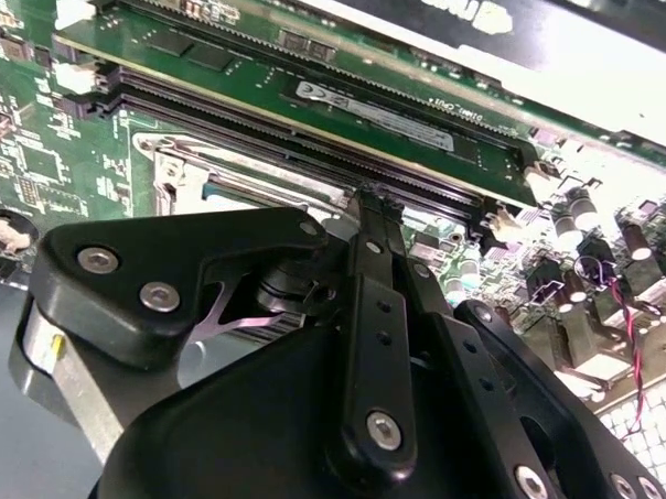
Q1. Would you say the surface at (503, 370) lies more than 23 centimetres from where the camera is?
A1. no

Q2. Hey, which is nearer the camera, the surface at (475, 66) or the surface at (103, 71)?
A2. surface at (475, 66)

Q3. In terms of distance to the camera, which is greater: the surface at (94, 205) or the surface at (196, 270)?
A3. surface at (94, 205)

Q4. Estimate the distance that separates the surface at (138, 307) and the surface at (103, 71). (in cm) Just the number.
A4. 10.1

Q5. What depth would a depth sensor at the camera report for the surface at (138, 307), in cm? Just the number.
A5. 6.8

